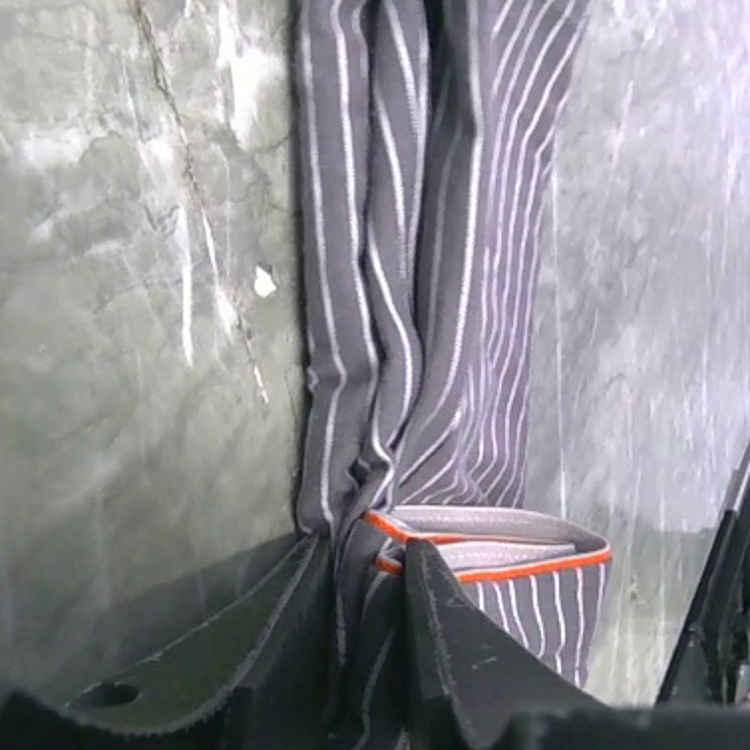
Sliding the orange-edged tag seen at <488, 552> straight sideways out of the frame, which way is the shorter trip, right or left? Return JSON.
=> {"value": "right"}
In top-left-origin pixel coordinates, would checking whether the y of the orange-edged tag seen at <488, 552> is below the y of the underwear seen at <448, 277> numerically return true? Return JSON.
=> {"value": "no"}
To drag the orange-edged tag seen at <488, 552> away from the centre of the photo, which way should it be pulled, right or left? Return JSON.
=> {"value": "right"}
